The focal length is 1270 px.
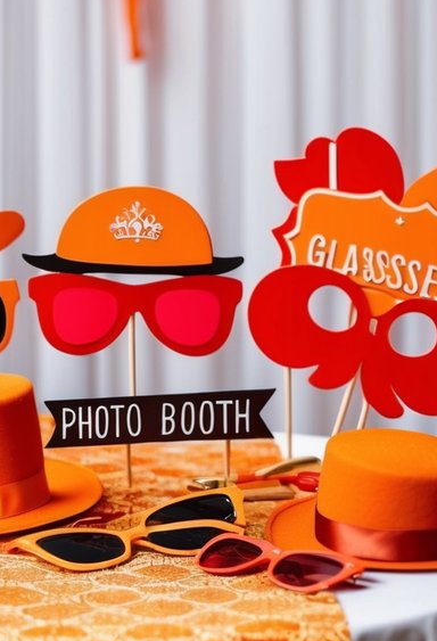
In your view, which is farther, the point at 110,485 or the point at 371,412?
the point at 371,412

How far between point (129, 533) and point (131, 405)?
0.17 metres

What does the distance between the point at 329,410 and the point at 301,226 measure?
182cm

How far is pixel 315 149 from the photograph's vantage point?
1684mm

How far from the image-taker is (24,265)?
3.27m

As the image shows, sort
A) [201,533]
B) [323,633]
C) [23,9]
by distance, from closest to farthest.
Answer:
[323,633] < [201,533] < [23,9]

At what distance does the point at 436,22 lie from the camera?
10.8 feet

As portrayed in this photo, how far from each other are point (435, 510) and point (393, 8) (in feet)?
6.96

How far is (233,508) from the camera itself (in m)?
1.56

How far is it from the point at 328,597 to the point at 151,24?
219cm

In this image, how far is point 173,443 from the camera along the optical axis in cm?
190

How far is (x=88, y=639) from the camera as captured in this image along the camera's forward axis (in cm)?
124

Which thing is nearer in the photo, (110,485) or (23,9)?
(110,485)

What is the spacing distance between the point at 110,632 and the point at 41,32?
221cm

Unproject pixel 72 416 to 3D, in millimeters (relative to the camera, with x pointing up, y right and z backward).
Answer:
(-116, -178, -1557)

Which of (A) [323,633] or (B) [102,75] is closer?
(A) [323,633]

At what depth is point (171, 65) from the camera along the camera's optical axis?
3241 mm

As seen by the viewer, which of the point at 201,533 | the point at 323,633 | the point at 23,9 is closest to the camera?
the point at 323,633

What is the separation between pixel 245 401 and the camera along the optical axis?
1.60m

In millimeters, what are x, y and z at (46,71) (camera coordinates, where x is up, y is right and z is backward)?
(632, -437, -3173)

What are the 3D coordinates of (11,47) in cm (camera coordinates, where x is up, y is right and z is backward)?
(70, -53, -319)

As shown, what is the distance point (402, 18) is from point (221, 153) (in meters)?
0.59

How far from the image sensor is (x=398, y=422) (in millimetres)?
3524
